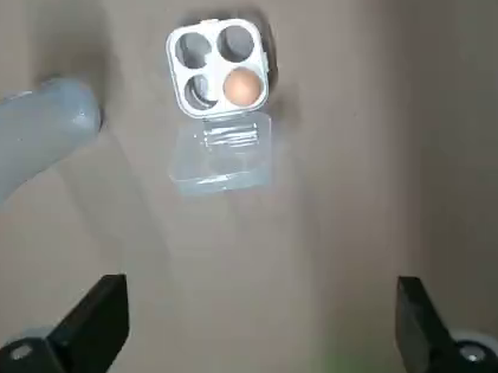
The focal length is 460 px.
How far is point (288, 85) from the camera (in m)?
0.535
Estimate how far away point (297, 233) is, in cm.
58.5
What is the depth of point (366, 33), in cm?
51.6
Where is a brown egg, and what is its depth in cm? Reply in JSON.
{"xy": [241, 83], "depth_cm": 48.3}
